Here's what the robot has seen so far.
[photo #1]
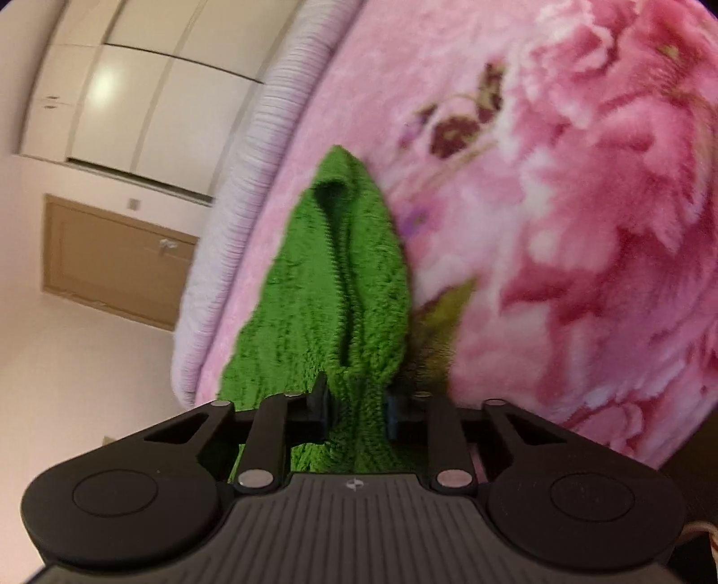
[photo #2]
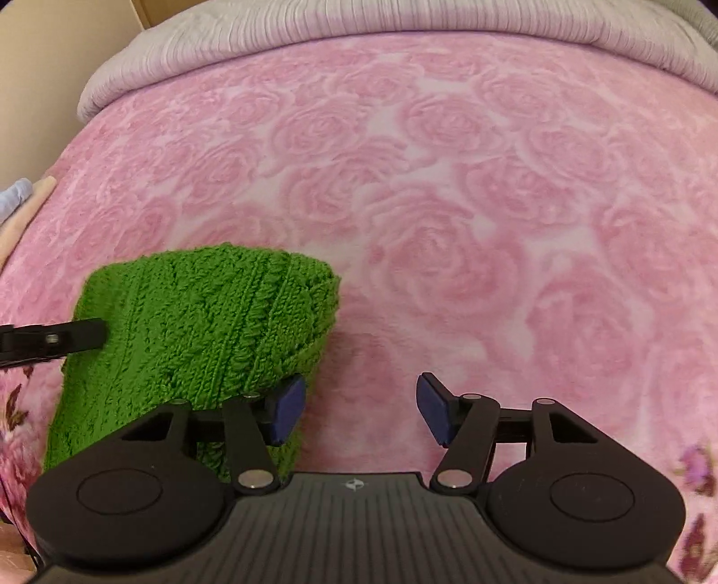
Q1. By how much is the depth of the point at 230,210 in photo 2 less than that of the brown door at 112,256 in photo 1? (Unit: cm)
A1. 176.2 cm

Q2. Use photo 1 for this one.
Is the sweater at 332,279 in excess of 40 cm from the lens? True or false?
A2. false

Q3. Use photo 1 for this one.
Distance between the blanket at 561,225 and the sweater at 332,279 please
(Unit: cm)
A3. ~11.7 cm

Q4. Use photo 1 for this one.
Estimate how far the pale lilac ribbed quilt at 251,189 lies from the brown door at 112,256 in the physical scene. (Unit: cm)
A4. ~197.1 cm

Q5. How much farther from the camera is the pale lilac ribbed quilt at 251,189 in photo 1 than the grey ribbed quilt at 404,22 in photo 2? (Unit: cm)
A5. 39.6 cm

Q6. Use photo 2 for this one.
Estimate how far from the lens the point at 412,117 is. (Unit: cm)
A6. ~32.5 cm

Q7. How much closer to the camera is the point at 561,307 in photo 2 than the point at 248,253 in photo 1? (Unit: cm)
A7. 67.3 cm

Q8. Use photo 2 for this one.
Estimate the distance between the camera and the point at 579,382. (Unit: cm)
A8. ~16.2 cm

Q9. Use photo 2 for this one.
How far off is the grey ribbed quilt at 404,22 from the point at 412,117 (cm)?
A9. ~36.9 cm

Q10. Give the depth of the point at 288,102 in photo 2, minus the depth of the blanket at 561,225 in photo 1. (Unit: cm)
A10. 29.9 cm

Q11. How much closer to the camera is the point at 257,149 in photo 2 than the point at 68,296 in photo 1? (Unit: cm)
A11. 175.4 cm

